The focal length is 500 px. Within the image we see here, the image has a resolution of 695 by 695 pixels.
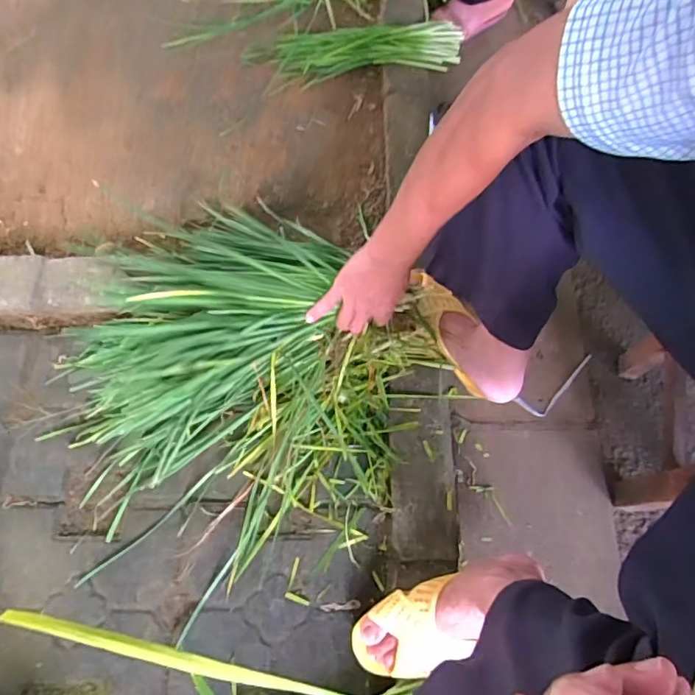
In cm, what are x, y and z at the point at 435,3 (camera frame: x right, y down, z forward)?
(18.1, -70.6, 102.7)

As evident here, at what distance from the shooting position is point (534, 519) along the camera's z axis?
74.7 centimetres

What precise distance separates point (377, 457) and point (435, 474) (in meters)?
0.081

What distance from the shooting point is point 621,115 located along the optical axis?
29.8 centimetres

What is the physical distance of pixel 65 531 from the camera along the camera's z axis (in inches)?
25.52

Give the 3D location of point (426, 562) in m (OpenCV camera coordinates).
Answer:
(0.099, 0.269, 0.628)

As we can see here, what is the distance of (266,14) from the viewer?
94.7 cm

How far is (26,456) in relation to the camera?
667mm

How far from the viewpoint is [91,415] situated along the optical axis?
688 millimetres

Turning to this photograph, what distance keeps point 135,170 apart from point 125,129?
0.090 meters

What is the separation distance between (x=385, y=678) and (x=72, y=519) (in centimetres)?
43.9

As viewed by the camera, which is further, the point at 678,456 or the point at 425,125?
the point at 425,125

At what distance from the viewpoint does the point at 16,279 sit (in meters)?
0.722

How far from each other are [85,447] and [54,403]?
79mm

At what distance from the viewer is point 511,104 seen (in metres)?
0.343

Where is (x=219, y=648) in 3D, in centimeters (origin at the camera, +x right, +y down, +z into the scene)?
(-15.4, 36.3, 60.3)

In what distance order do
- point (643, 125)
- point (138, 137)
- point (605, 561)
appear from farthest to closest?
point (138, 137) > point (605, 561) > point (643, 125)

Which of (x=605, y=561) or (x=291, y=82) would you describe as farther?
(x=291, y=82)

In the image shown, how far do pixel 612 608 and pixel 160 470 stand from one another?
2.202 ft

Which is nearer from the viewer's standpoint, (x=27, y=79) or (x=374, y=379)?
(x=374, y=379)

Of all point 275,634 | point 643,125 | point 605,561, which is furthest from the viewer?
point 605,561

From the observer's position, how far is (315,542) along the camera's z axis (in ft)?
2.114

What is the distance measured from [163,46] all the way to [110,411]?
2.247 feet
